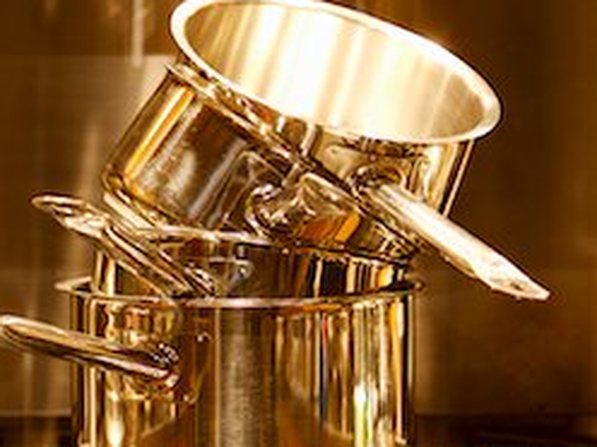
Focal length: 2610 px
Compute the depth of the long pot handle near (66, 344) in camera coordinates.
1.49 metres

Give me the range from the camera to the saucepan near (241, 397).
1.53 metres

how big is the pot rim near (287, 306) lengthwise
0.22 metres

